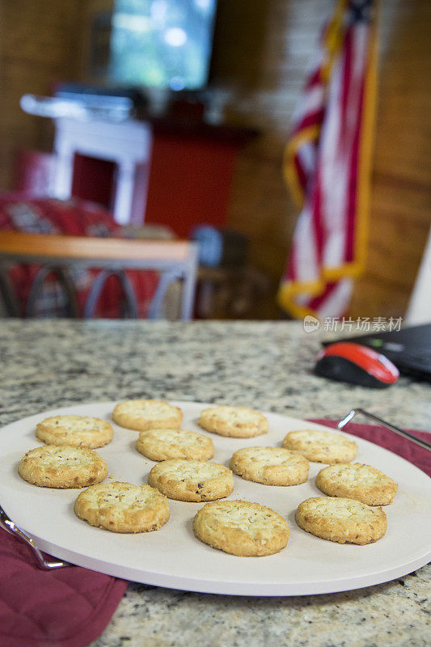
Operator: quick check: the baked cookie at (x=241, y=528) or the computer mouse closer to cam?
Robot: Of the baked cookie at (x=241, y=528) and the computer mouse, the one in front from the camera's view is the baked cookie.
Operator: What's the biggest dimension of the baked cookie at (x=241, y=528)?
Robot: The true length of the baked cookie at (x=241, y=528), not its pixel size, is 6.7 cm.
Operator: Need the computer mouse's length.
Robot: The estimated length of the computer mouse is 8.7 cm.
